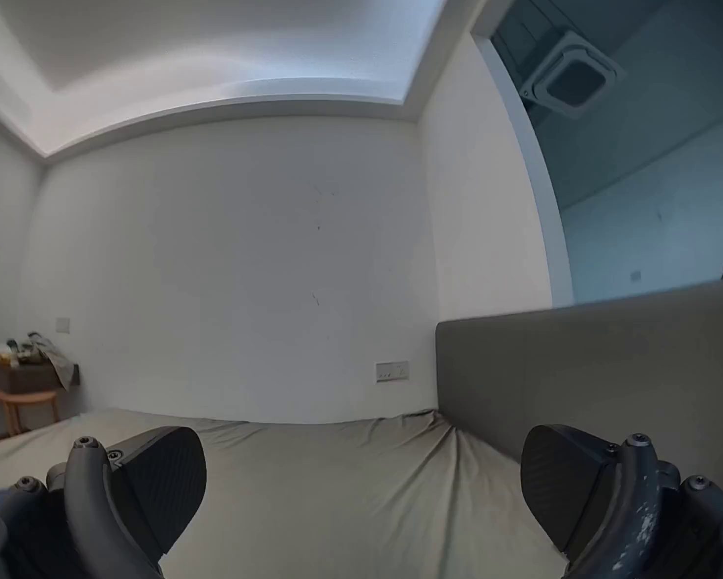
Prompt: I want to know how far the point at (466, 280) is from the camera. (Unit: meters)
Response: 1.26

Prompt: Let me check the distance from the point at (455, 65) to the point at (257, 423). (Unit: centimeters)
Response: 217

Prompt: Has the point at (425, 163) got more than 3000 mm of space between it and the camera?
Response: No

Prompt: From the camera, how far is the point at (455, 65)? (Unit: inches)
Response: 44

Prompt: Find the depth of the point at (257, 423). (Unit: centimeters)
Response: 129

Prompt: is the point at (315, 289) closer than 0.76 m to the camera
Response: No

